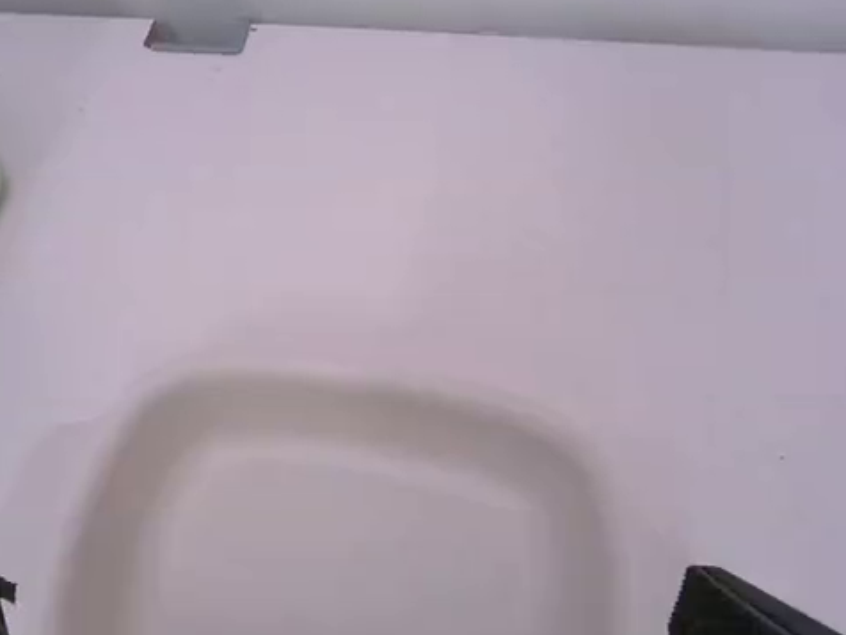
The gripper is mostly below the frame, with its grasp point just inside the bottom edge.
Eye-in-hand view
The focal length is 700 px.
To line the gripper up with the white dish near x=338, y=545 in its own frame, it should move 2 millimeters left and 112 millimeters down.
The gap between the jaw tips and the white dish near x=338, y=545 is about 181 millimeters.
